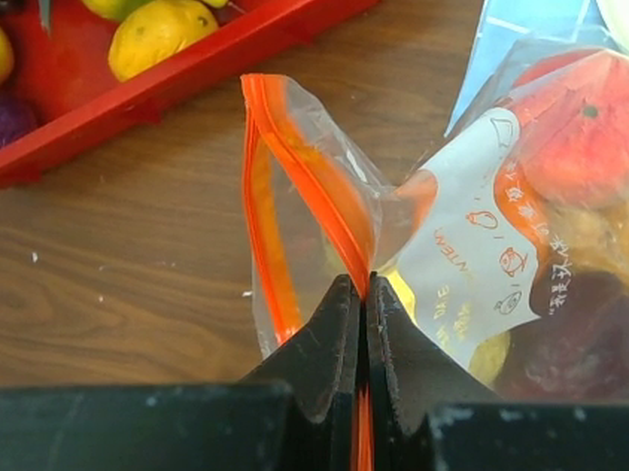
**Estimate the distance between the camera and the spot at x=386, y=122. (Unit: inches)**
15.7

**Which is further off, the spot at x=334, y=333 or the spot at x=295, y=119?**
spot at x=295, y=119

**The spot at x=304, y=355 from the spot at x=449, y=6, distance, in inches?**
13.4

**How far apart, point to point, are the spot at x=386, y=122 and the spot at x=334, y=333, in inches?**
12.4

